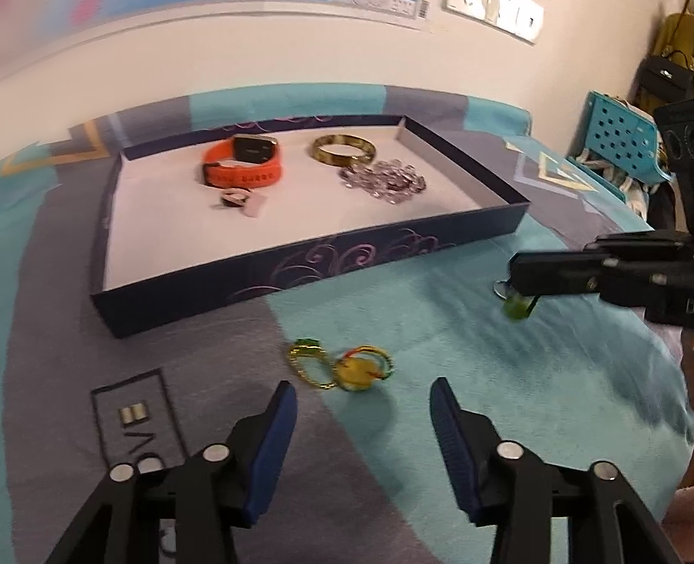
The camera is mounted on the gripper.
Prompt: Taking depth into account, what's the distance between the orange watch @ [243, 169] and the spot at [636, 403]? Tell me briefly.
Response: Best guess: 317 millimeters.

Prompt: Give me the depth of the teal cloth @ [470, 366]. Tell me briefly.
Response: Around 158 millimeters.

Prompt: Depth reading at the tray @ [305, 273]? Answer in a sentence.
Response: I'd estimate 176 millimeters.

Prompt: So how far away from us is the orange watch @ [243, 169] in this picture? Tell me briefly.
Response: 230 millimeters or so.

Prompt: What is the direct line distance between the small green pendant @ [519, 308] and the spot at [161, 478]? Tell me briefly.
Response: Roughly 168 millimeters in a straight line.

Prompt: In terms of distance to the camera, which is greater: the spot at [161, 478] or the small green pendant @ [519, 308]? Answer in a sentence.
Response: The small green pendant @ [519, 308] lies farther out.

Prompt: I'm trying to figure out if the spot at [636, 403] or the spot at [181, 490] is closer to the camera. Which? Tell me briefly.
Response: The spot at [181, 490], by the look of it.

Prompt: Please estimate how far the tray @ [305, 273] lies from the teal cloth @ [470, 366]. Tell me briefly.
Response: Roughly 97 millimeters in a straight line.

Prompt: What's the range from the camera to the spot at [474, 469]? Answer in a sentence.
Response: It's roughly 68 millimeters from the lens.

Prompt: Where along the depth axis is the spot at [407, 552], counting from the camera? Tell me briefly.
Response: Roughly 92 millimeters from the viewpoint.

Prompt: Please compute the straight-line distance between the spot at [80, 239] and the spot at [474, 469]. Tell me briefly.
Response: Straight line: 265 millimeters.

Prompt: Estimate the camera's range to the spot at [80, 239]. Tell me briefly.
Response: 186 millimeters, roughly.

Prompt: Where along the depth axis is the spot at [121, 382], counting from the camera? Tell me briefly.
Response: Roughly 125 millimeters from the viewpoint.

